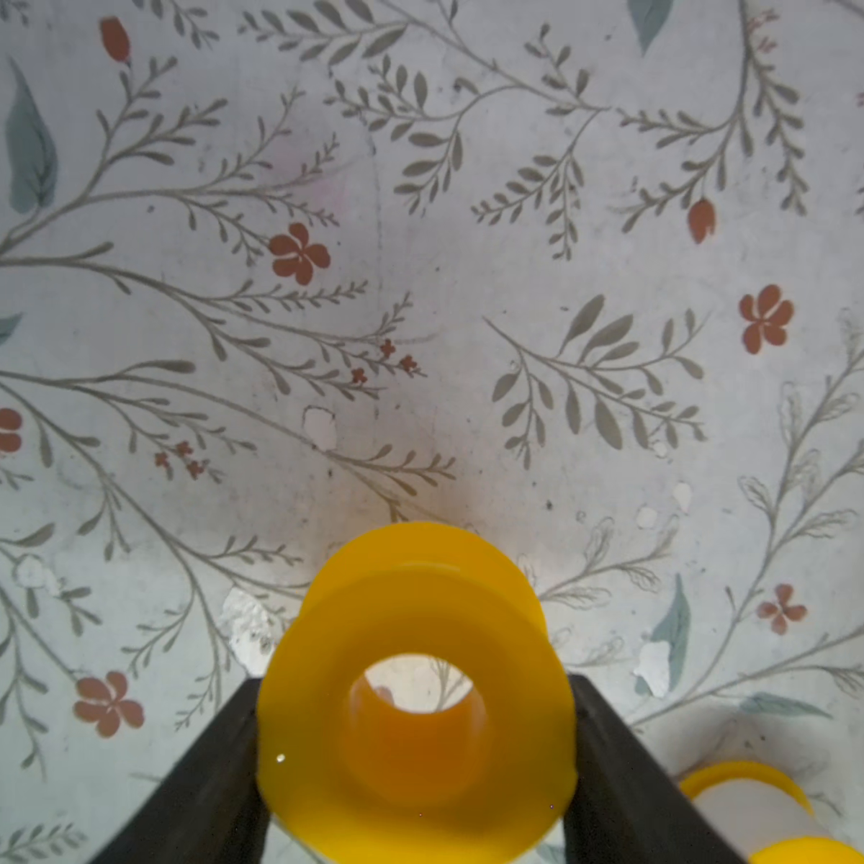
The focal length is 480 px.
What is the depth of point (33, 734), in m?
0.134
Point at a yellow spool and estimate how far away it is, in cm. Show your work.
Pixel: (361, 760)
Endpoints: (260, 693), (571, 693)
Apparent span = 571 - 260 = 311 px
Physical span ≈ 4.9 cm
Depth = focal length × physical span / apparent span = 480 × 4.9 / 311 = 7.6 cm
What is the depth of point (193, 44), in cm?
11.8
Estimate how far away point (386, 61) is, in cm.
12.0
